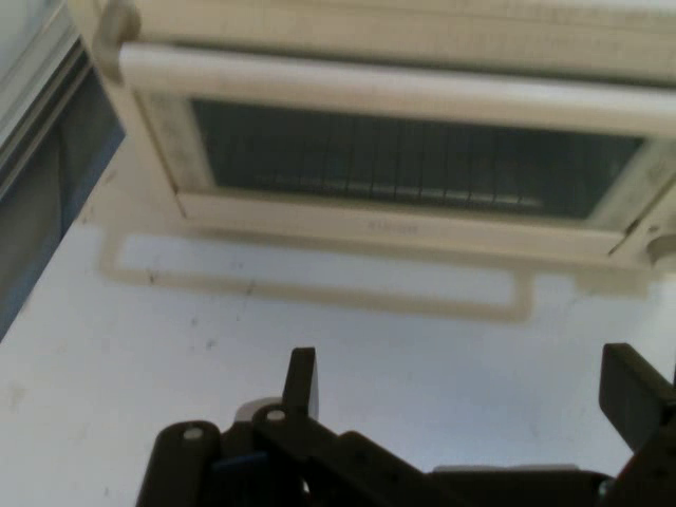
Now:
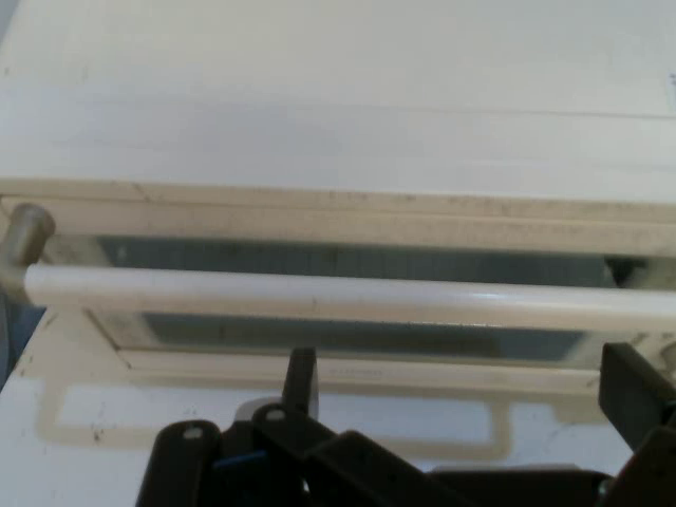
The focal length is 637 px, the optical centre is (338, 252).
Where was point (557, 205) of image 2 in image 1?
[601, 14]
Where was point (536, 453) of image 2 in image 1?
[556, 316]
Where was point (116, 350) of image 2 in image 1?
[175, 192]
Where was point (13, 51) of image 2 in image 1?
out of view
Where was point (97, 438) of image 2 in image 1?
[152, 280]
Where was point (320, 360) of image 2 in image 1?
[361, 212]
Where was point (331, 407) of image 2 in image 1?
[366, 266]
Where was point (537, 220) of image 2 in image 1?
[581, 31]
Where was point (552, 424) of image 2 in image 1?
[574, 292]
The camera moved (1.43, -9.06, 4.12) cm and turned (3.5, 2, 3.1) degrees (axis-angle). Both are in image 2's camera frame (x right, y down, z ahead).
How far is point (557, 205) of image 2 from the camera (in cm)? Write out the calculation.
Match in image 1: (601, 14)
Lens distortion: small
With the camera's turn undone = (601, 14) rotated by (-3.5, -2, -3.1) degrees = (558, 47)
Shift in y = 47 − 205 = -158 px
Pixels from centre = 47 − 252 = -205 px
Depth = (focal length × move down − pixels from centre × move ahead) / shift = (637 × (-9.06) − (-205) × 4.12) / (-158) = (-5771.22 − (-844.6)) / (-158) = -4926.62 / (-158) = 31.2 cm
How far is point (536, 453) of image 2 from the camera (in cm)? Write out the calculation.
Match in image 1: (556, 316)
Lens distortion: small
With the camera's turn undone = (556, 316) rotated by (-3.5, -2, -3.1) degrees = (537, 343)
Shift in y = 343 − 453 = -110 px
Pixels from centre = 343 − 252 = 91 px
Depth = (focal length × move down − pixels from centre × move ahead) / shift = (637 × (-9.06) − 91 × 4.12) / (-110) = (-5771.22 − 374.92) / (-110) = -6146.14 / (-110) = 55.9 cm
